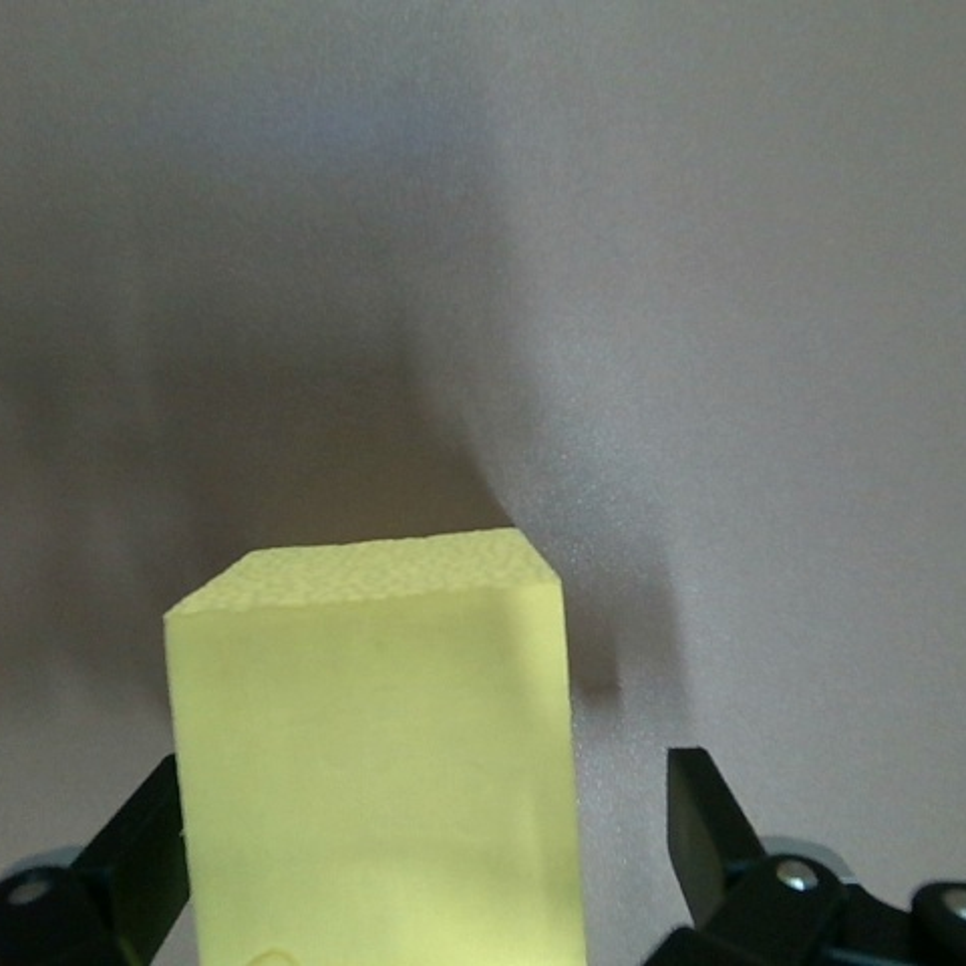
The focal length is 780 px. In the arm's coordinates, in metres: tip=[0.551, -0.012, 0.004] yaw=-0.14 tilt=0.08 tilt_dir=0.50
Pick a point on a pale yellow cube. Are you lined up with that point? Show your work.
Pale yellow cube: pixel (379, 755)
Going straight down, the gripper lands at: (440, 769)
Error right in the picture ≈ -0.009 m
Error up in the picture ≈ 0.024 m
Picture right, in the arm's axes = (cos(yaw), sin(yaw)) = (cos(-0.14), sin(-0.14)) = (0.990, -0.140)
Picture up, in the arm's axes = (-sin(yaw), cos(yaw)) = (0.140, 0.990)
Move = error right × picture right + error up × picture up = -0.009 × (0.990, -0.140) + 0.024 × (0.140, 0.990) = (-0.006, 0.025) m
New position = tip + move = (0.551, -0.012) + (-0.006, 0.025) = (0.545, 0.013) m
Distance to move = √((-0.006)² + 0.025²) = 0.026 m
Lined up (within 0.02 m)? 0.026 ≥ 0.02, so no
